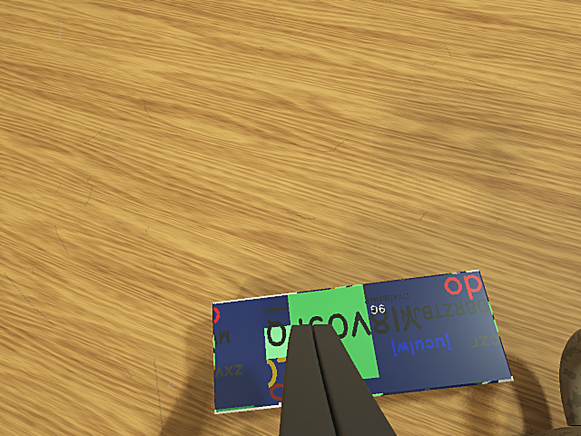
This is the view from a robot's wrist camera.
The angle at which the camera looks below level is 66°.
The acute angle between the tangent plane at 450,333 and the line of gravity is 90°.
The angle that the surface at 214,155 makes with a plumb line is 90°.
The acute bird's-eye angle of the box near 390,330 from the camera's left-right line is 6°.
